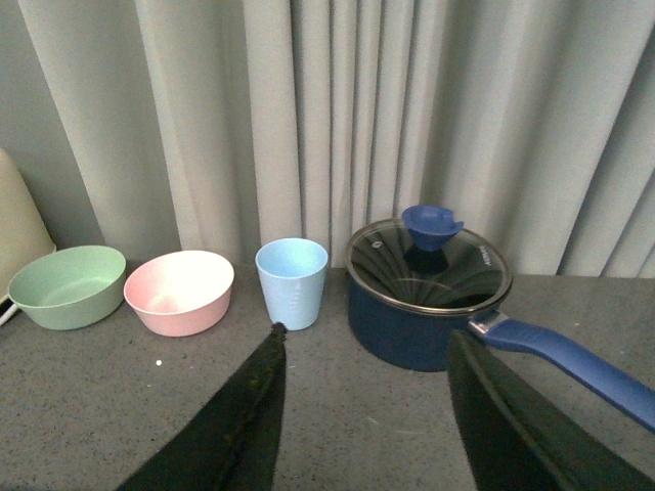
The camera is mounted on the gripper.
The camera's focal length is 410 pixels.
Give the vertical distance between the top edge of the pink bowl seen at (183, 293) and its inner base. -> 43 millimeters.
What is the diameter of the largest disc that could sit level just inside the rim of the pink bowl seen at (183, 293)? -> 127 millimeters.
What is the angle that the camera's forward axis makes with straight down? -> 60 degrees.
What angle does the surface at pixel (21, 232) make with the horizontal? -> 86 degrees.
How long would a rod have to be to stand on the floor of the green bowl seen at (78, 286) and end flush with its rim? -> 44 millimeters.
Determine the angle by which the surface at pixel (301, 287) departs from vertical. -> 12 degrees.
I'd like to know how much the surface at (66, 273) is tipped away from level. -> 66 degrees.
